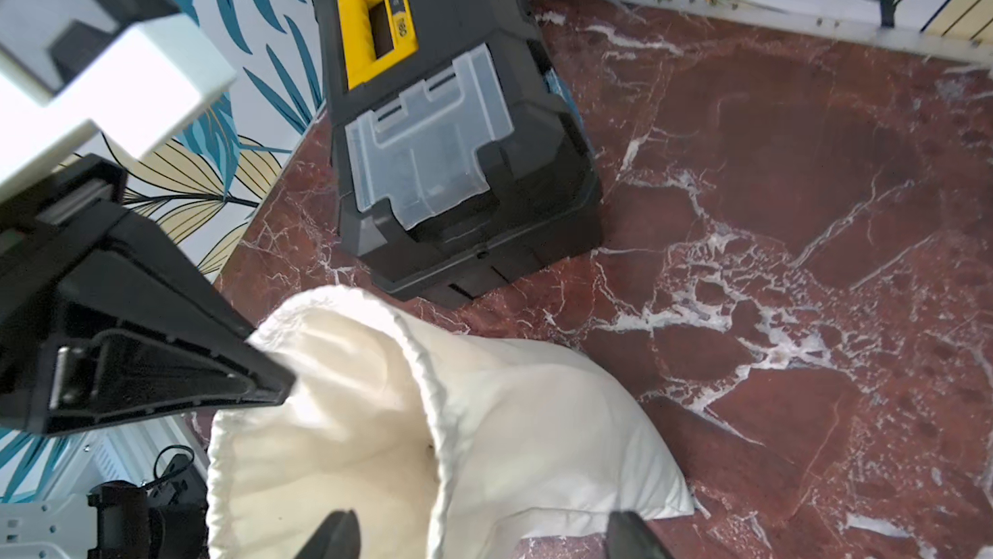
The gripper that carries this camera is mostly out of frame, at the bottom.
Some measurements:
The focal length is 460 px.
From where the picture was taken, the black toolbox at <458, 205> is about 33.0 cm away.
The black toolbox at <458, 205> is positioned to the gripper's left.
